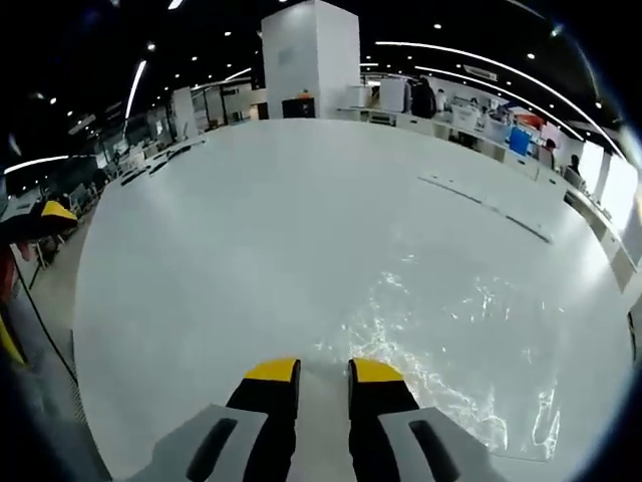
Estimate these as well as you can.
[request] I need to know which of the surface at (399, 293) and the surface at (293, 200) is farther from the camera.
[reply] The surface at (293, 200).
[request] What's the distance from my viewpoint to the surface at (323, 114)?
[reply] ~202.6 centimeters.
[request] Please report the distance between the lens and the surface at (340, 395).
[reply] ~11.6 centimeters.
